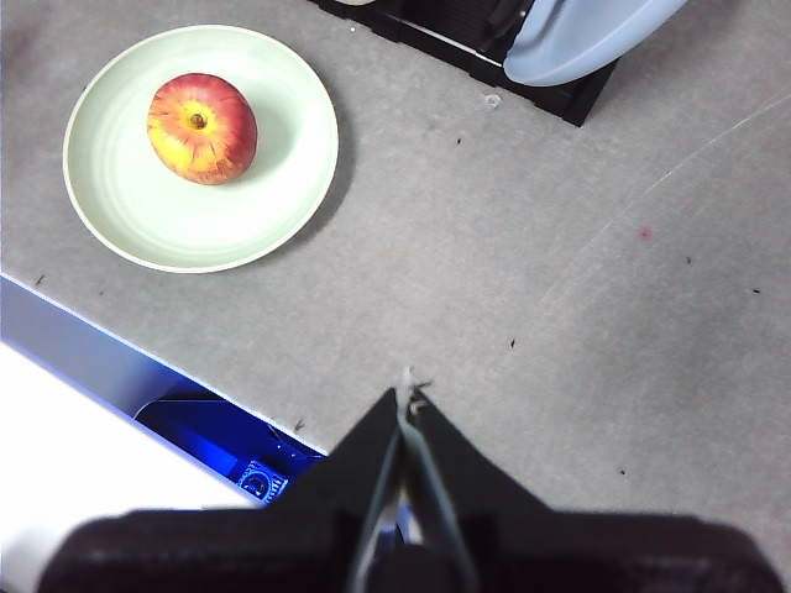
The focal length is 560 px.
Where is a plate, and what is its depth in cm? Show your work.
Pixel: (260, 173)
Edges: (63, 148), (338, 148)
Size in pixels = 338 - 63 = 275 px
True size: about 19.6 cm
Distance from the camera = focal length * true size / size in pixels = 560 * 19.6 / 275 = 39.9 cm
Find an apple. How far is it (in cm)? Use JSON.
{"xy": [202, 127], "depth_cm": 37.1}
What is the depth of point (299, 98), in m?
0.433
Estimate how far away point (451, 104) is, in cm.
44.9
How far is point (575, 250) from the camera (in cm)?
42.2
